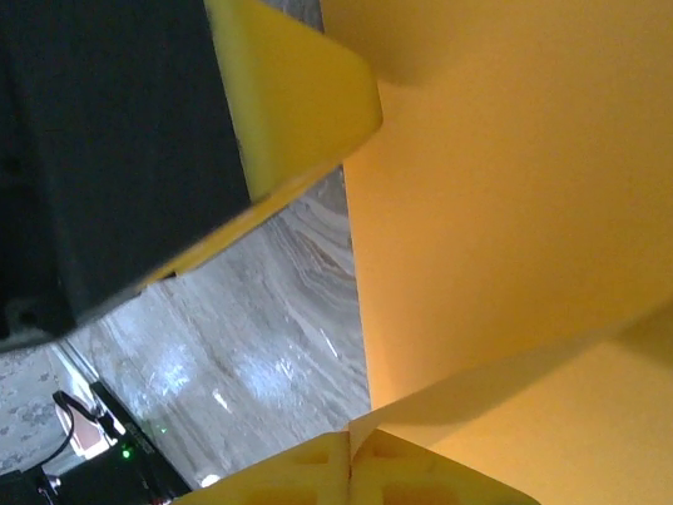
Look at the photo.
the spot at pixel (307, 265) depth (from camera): 6.3 in
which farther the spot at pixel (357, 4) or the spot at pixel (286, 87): the spot at pixel (357, 4)
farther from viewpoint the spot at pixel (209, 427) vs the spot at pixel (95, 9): the spot at pixel (209, 427)
